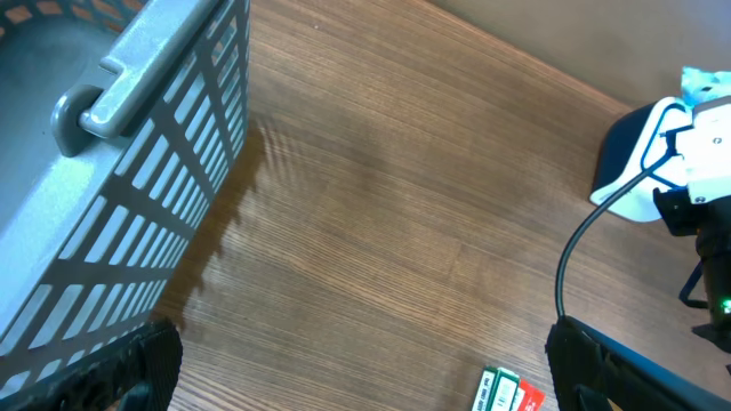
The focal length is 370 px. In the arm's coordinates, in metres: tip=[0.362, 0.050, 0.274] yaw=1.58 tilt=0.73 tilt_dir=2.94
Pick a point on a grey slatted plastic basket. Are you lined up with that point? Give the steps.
Grey slatted plastic basket: pixel (126, 78)
Spot straight below the gripper: (310, 310)
Error right in the image: about -0.074 m
Error up in the image: about 0.078 m
Image right, in the arm's axes = (cos(yaw), sin(yaw)) = (cos(1.58), sin(1.58)) = (-0.009, 1.000)
Image up, in the arm's axes = (-sin(yaw), cos(yaw)) = (-1.000, -0.009)
Move = error right * image right + error up * image up = -0.074 * (-0.009, 1.000) + 0.078 * (-1.000, -0.009) = (-0.077, -0.075) m
Goal = tip + move = (0.362, 0.050) + (-0.077, -0.075) = (0.285, -0.025) m
Length of the move = sqrt((-0.077)^2 + (-0.075)^2) = 0.107 m
Lined up (within 0.02 m)? 0.107 >= 0.02, so no
